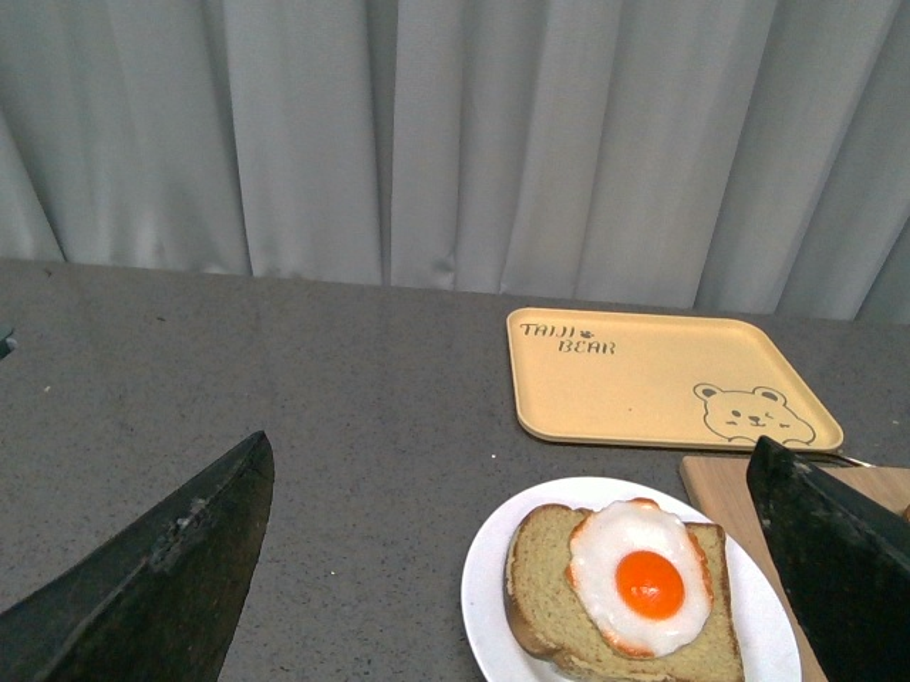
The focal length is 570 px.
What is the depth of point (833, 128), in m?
0.61
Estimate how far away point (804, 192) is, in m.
0.66
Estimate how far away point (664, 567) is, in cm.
32.9
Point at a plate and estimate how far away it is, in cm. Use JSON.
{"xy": [491, 628], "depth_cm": 33.6}
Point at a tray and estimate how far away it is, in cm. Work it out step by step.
Location: (599, 377)
Opposite edges: (512, 372), (809, 389)
Size in pixels = sqrt((809 - 512)**2 + (389 - 372)**2) = 297 px
Physical size ~ 31.4 cm
Distance = focal length * physical size / size in pixels = 570 * 31.4 / 297 = 60.3 cm
